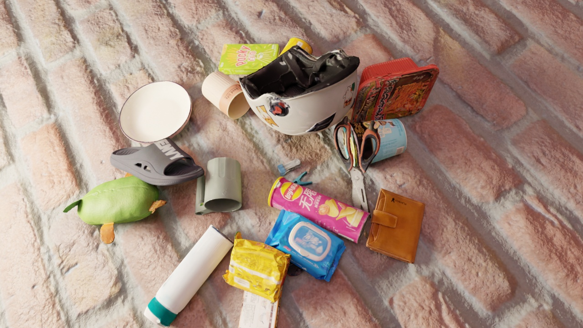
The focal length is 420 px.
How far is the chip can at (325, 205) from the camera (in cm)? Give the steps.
Edge pixels: (270, 188), (363, 227)
Actual span across the line of sight ~ 21.5 cm
Span in pixels = sqrt((363 - 270)**2 + (227 - 188)**2) = 101 px
Depth = focal length * actual span / span in pixels = 420 * 21.5 / 101 = 89.4 cm
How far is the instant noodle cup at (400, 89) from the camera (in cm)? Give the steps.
Edge pixels: (351, 120), (438, 68)
Actual span across the line of sight ~ 22.5 cm
Span in pixels = sqrt((438 - 351)**2 + (120 - 68)**2) = 101 px
Depth = focal length * actual span / span in pixels = 420 * 22.5 / 101 = 93.6 cm
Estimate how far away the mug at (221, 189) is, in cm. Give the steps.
Edge pixels: (218, 157), (218, 212)
Actual span across the line of sight ~ 12.6 cm
Span in pixels = 212 - 157 = 55 px
Depth = focal length * actual span / span in pixels = 420 * 12.6 / 55 = 96.2 cm
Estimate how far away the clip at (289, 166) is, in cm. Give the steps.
Edge pixels: (278, 170), (300, 162)
Actual span across the line of sight ~ 5.6 cm
Span in pixels = sqrt((300 - 278)**2 + (170 - 162)**2) = 23 px
Depth = focal length * actual span / span in pixels = 420 * 5.6 / 23 = 102.3 cm
